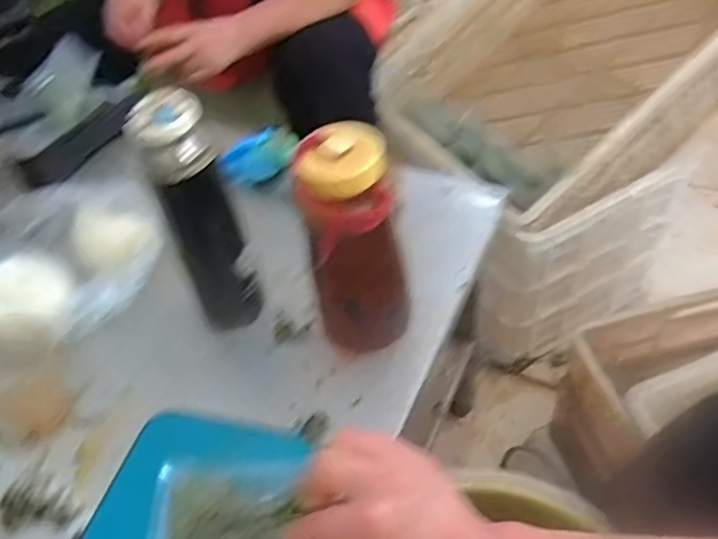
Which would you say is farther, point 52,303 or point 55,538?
point 52,303

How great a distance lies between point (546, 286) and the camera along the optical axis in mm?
947

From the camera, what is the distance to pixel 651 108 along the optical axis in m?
0.901

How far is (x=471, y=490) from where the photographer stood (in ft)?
1.973

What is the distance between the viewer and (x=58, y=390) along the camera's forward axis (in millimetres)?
591

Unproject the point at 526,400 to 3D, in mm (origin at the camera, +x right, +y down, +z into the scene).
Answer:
(270, 212, 1035)

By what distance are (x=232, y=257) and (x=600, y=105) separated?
2.590 feet

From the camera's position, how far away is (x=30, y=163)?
748mm

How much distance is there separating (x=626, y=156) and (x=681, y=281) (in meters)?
0.414

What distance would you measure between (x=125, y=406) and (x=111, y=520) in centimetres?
15.5

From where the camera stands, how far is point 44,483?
0.541m

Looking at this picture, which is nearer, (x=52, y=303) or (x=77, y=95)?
(x=52, y=303)

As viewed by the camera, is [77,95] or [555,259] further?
[555,259]

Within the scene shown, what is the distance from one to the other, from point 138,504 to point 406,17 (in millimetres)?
1652

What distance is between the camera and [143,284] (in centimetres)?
62.5

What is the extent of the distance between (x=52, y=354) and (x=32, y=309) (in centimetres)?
4.6

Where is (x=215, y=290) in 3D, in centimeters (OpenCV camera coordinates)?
(-13.2, 2.0, 58.9)

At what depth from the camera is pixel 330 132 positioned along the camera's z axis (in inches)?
19.52

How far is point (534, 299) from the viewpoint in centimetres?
97.1

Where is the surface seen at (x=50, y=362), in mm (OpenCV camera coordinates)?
(-282, 84, 584)

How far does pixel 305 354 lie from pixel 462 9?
0.914 meters

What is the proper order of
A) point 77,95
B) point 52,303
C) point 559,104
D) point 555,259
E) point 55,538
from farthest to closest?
point 559,104, point 555,259, point 77,95, point 52,303, point 55,538

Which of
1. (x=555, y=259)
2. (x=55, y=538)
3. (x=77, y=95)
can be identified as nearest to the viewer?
(x=55, y=538)
